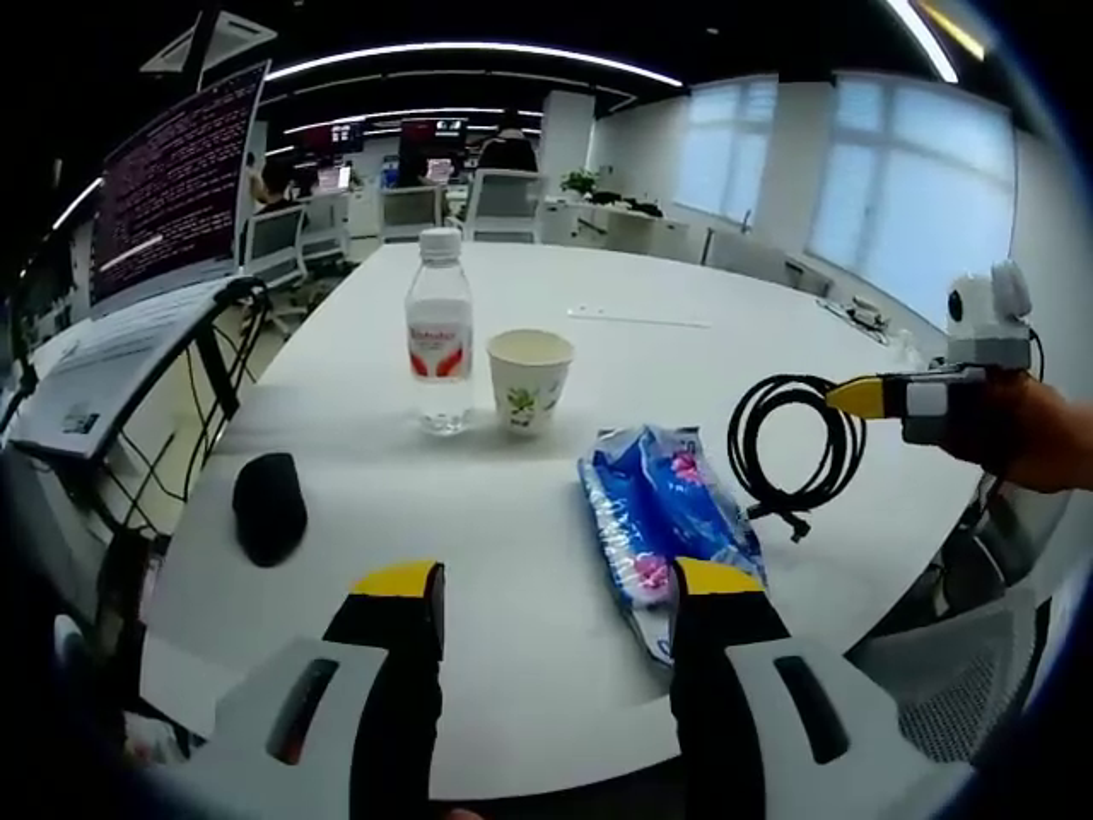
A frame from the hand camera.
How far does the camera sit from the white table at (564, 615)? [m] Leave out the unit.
0.198

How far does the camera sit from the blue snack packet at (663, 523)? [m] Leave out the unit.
0.230

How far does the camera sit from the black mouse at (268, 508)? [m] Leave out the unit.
0.197

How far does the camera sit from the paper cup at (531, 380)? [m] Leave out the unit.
0.289

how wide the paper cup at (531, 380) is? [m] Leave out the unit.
0.061

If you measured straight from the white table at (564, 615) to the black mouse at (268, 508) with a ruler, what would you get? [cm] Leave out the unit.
22.4

